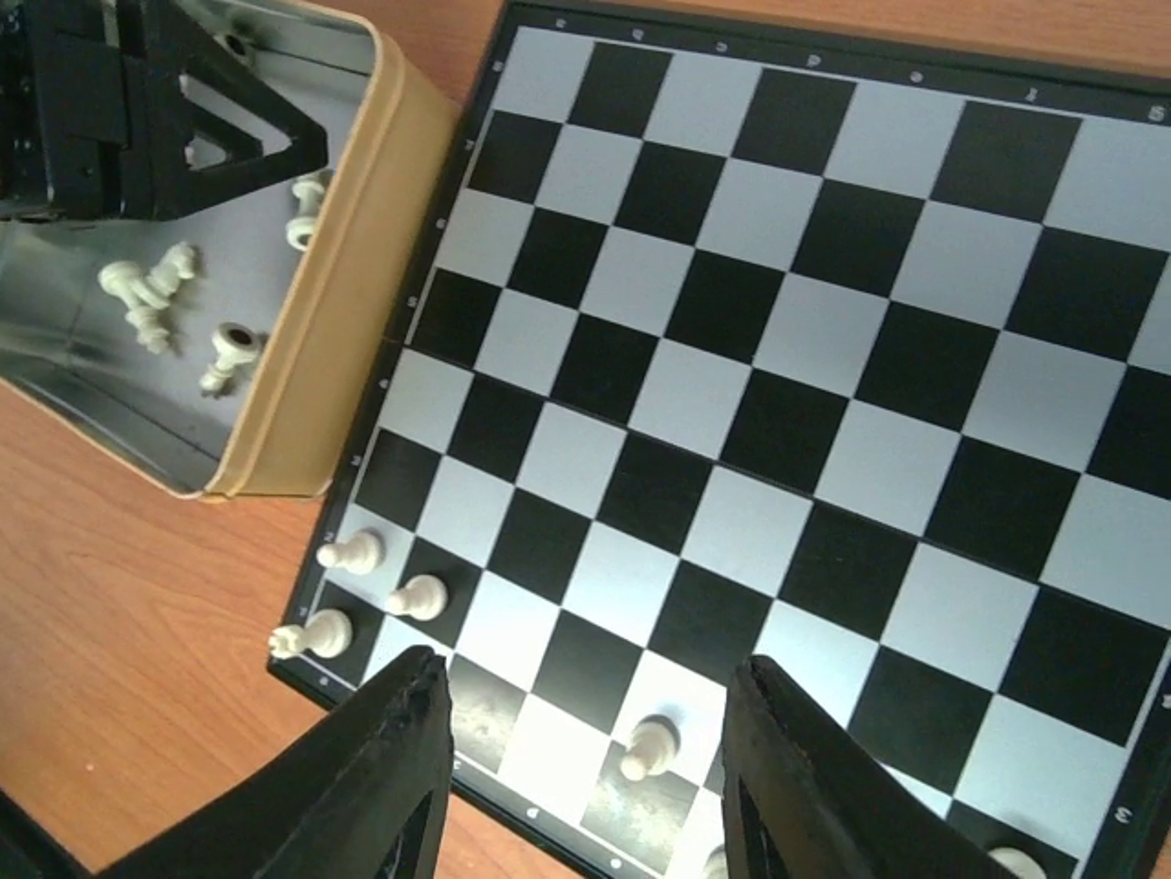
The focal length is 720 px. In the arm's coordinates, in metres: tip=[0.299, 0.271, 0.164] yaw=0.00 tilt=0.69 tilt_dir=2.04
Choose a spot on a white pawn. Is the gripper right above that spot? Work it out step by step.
White pawn: at (648, 742)
Going straight down, the gripper lands at: (752, 589)
Offset right in the picture ≈ -0.032 m
Offset up in the picture ≈ -0.046 m
Picture right, in the arm's axes = (cos(yaw), sin(yaw)) = (cos(0.00), sin(0.00)) = (1.000, 0.000)
Picture up, in the arm's axes = (-sin(yaw), cos(yaw)) = (0.000, 1.000)
Move = offset right × picture right + offset up × picture up = -0.032 × (1.000, 0.000) + (-0.046) × (0.000, 1.000) = (-0.032, -0.046) m
Target = tip + move = (0.299, 0.271) + (-0.032, -0.046) = (0.267, 0.225) m
Distance to move = √((-0.032)² + (-0.046)²) = 0.056 m
Lined up (within 0.02 m)? 0.056 ≥ 0.02, so no
